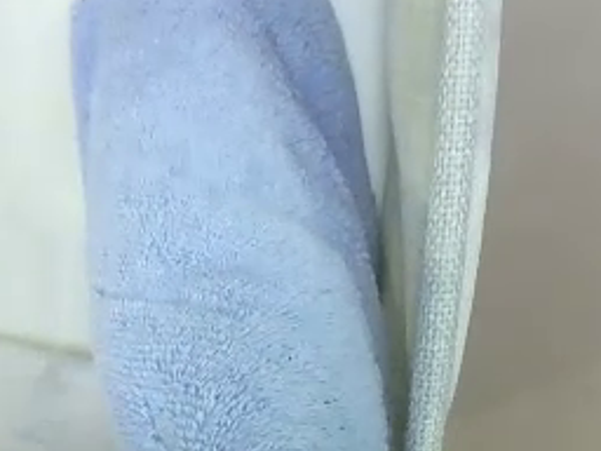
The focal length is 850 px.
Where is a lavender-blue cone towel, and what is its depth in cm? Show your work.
Position in the image: (231, 344)
Edge pixels: (98, 350), (381, 323)
Size in pixels = √((381 − 98)² + (350 − 323)²) = 284 px
Real size ≈ 5.9 cm
Distance from the camera = focal length × real size ÷ size in pixels = 850 × 5.9 ÷ 284 = 17.7 cm
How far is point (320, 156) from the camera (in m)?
0.200
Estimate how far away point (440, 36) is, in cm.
15.9
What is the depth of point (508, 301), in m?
0.297
